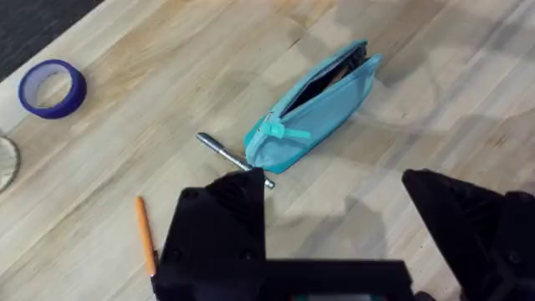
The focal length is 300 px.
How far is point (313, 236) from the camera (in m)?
0.425
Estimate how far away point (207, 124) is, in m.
0.477
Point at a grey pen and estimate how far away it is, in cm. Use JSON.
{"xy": [212, 143], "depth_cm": 45.7}
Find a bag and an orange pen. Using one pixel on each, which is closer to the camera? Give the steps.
Bag: pixel (322, 100), depth: about 37.7 cm
Orange pen: pixel (140, 204), depth: about 44.6 cm
Compare the depths: 37.7 < 44.6
Answer: bag
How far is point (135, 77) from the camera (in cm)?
50.7
